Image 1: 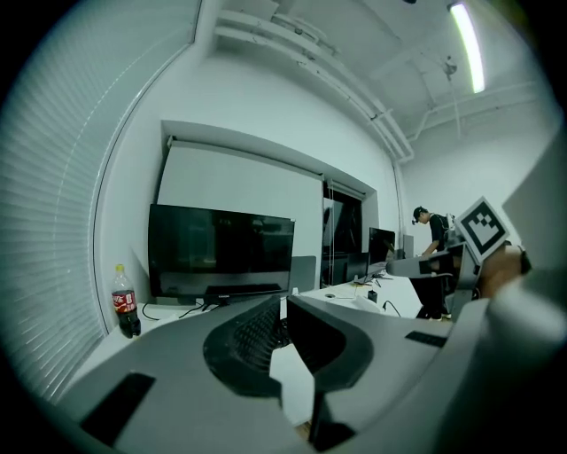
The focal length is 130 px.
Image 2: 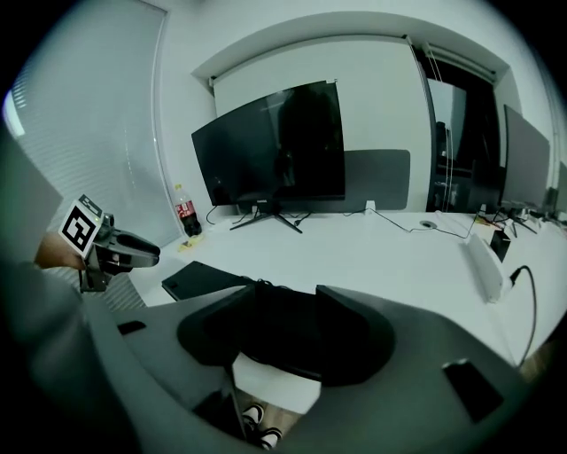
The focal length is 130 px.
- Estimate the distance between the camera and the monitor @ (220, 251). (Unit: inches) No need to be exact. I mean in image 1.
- 20 inches from the camera.
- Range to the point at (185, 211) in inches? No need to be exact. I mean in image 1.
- Around 18 inches.
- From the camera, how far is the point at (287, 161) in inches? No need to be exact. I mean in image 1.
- 43 inches, roughly.
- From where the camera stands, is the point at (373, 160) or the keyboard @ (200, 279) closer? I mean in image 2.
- Closer: the keyboard @ (200, 279)
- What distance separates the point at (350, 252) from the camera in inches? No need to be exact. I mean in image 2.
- The camera is 13 inches from the point at (350, 252).
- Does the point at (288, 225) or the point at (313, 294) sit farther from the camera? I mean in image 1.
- The farther one is the point at (313, 294).
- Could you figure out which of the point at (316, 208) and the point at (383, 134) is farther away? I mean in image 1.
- The point at (383, 134) is further.
